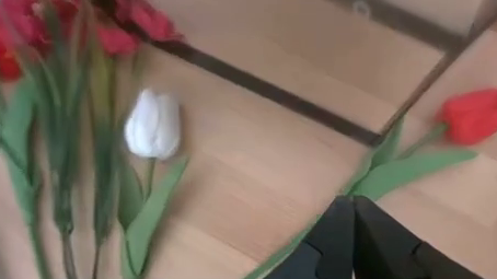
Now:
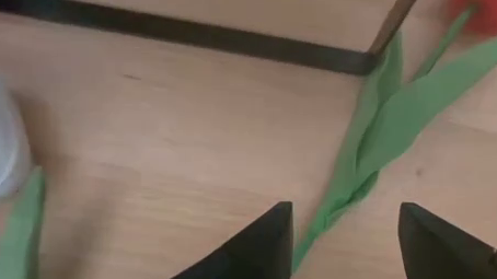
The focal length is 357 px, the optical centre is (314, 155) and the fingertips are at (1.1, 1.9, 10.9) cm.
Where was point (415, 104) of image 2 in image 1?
[393, 173]
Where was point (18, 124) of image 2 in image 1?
[180, 125]
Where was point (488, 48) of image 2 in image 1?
[448, 153]
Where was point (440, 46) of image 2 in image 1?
[419, 143]
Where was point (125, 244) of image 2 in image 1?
[210, 202]
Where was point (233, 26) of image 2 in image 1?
[302, 96]
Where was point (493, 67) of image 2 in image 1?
[448, 165]
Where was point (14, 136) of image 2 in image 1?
[178, 131]
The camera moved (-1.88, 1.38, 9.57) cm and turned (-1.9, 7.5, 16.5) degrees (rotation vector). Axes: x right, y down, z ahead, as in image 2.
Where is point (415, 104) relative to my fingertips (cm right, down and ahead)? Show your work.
In image 1: (393, 173)
Lens distortion: small
With the camera's turn undone = (393, 173) rotated by (1.9, -7.5, -16.5) degrees = (346, 145)
Parallax in x = 346 - 415 = -69 px
Pixels from centre = 346 - 314 = 32 px
Depth = (focal length * move right - pixels from centre * move ahead) / parallax = (357 * (-1.88) - 32 * 9.57) / (-69) = (-671.16 - 306.24) / (-69) = -977.4 / (-69) = 14.2 cm
Right of the camera = (x - centre x) * depth / focal length = (415 - 314) * 14.2 / 357 = 4.0 cm
Down from the camera = (y - centre y) * depth / focal length = (104 - 155) * 14.2 / 357 = -2.0 cm
From the fingertips = (right, down, depth) - fingertips = (4.0, -2.0, 14.2) - (1.1, 1.9, 10.9) = (2.9, -3.9, 3.3) cm
Would closing now pinch that exact spot? no
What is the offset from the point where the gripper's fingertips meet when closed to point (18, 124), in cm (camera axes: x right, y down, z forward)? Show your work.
In image 1: (180, 125)
Lens distortion: small
With the camera's turn undone = (180, 125) rotated by (1.9, -7.5, -16.5) degrees = (119, 160)
Parallax in x = 119 - 18 = 101 px
Pixels from centre = 119 - 314 = -195 px
Depth = (focal length * move right - pixels from centre * move ahead) / parallax = (357 * (-1.88) - (-195) * 9.57) / 101 = (-671.16 - (-1866.15)) / 101 = 1194.99 / 101 = 11.8 cm
Right of the camera = (x - centre x) * depth / focal length = (18 - 314) * 11.8 / 357 = -9.8 cm
Down from the camera = (y - centre y) * depth / focal length = (124 - 155) * 11.8 / 357 = -1.0 cm
From the fingertips = (right, down, depth) - fingertips = (-9.8, -1.0, 11.8) - (1.1, 1.9, 10.9) = (-10.9, -2.9, 0.9) cm
Would closing now pinch that exact spot? no
